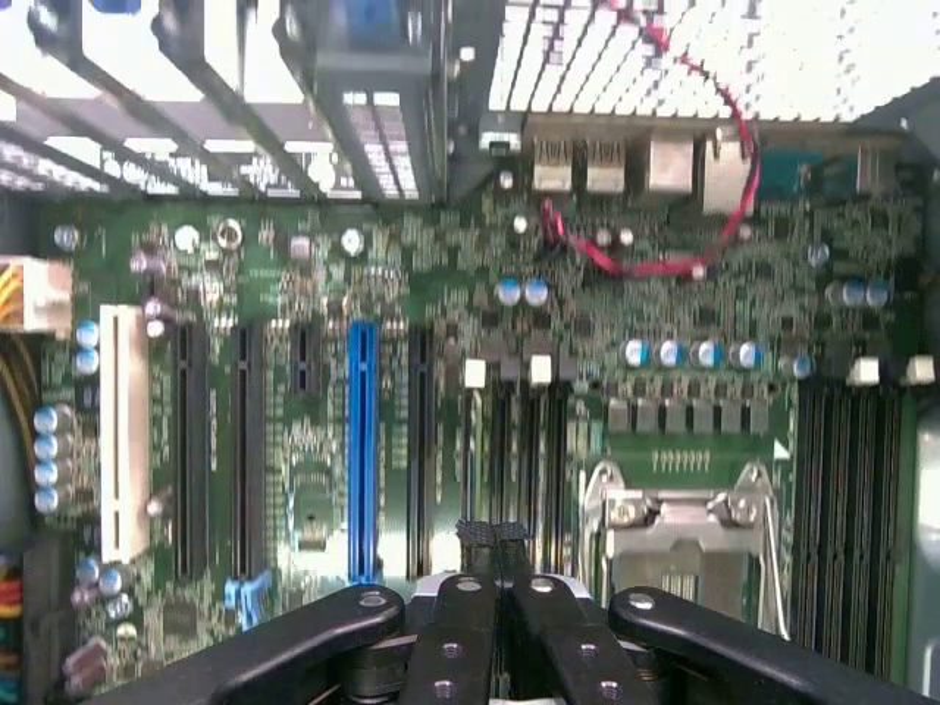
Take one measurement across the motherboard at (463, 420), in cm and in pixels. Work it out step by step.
Actual size ≈ 30.5 cm
Edges: (72, 427), (908, 413)
Size in pixels = √((908 - 72)² + (427 - 413)²) = 836 px
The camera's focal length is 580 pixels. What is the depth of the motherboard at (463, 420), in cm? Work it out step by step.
Distance = focal length × actual size / size in pixels = 580 × 30.5 / 836 = 21.2 cm
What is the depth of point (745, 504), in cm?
20.9
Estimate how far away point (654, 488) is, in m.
0.21
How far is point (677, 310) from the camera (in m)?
0.21
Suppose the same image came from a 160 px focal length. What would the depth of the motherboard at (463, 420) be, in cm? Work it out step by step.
Distance = focal length × actual size / size in pixels = 160 × 30.5 / 836 = 5.8 cm
